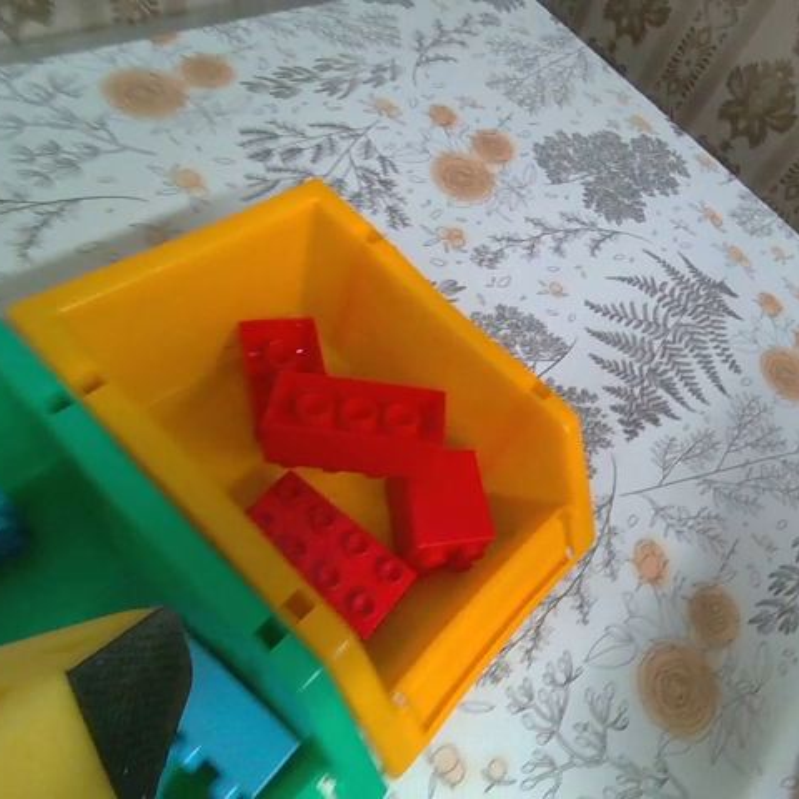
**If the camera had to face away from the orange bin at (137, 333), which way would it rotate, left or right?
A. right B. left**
A

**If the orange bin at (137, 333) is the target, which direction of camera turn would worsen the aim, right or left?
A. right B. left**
A

